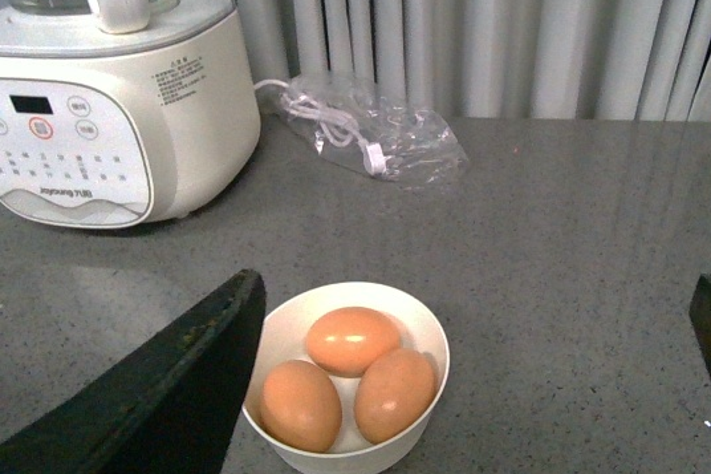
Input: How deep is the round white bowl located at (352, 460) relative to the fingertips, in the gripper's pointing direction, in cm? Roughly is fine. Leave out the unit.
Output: 8
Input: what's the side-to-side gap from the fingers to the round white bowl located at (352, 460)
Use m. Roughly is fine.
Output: left 0.04
